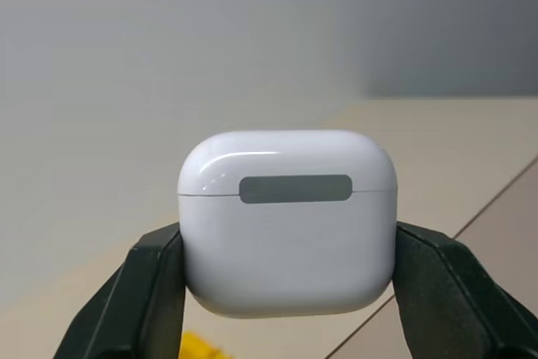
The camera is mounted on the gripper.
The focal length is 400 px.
is the white case thinner than 9 cm across Answer: Yep
Give me the range from the camera to the white case. Tell me briefly. Answer: Its depth is about 8.8 cm.
